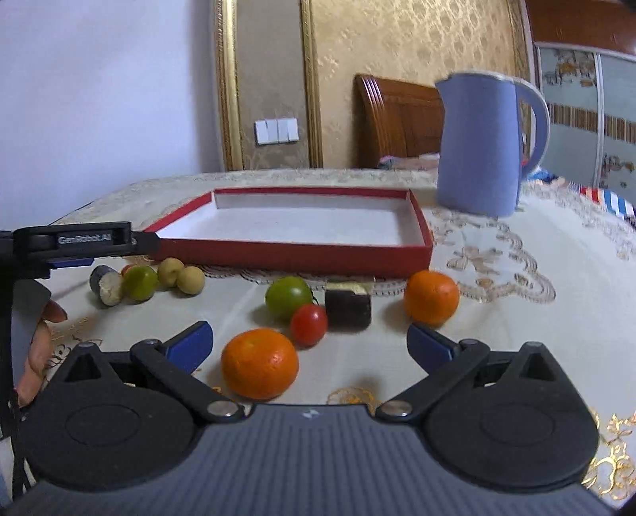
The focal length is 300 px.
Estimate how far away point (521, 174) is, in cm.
39.5
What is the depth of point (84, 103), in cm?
73.6
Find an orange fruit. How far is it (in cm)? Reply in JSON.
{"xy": [259, 361], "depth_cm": 14.4}
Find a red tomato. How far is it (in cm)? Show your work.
Location: (308, 325)
Opposite edges: (308, 304), (308, 346)
Size in pixels = 346 - 304 = 42 px
Actual size ≈ 2.8 cm
Distance = focal length · actual size / size in pixels = 300 · 2.8 / 42 = 20.0 cm
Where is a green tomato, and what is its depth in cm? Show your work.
Location: (290, 293)
Opposite edges: (269, 309), (305, 283)
Size in pixels = √((305 - 269)² + (309 - 283)²) = 44 px
Actual size ≈ 3.3 cm
Distance = focal length · actual size / size in pixels = 300 · 3.3 / 44 = 22.5 cm
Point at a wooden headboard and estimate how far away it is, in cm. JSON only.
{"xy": [402, 120], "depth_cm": 129.3}
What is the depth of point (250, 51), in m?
0.91
